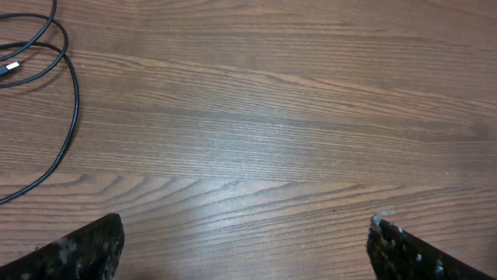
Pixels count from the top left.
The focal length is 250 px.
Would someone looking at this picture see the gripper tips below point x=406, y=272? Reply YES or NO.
NO.

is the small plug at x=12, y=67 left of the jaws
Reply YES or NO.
YES.

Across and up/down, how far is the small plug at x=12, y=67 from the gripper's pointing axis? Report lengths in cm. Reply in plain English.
To center the small plug at x=12, y=67 on the tool axis, the gripper moves 27.4 centimetres to the left and 2.1 centimetres up.

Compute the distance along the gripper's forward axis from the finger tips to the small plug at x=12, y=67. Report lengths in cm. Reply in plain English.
The fingertips would draw even with the small plug at x=12, y=67 after a forward move of 22.7 centimetres.

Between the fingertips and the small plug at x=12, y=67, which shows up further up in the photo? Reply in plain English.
In the photo, the small plug at x=12, y=67 appears further up.

